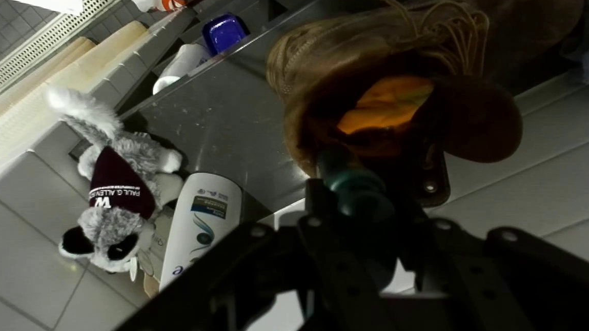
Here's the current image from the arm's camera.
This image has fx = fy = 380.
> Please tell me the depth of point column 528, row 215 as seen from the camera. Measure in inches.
12.2 in.
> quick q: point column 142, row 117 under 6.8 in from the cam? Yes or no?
No.
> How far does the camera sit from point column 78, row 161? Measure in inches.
17.5 in.
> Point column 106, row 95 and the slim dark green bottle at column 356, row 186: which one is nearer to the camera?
The slim dark green bottle at column 356, row 186.
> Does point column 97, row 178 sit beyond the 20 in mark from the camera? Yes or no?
No.
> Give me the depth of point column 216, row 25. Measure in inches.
25.2 in.
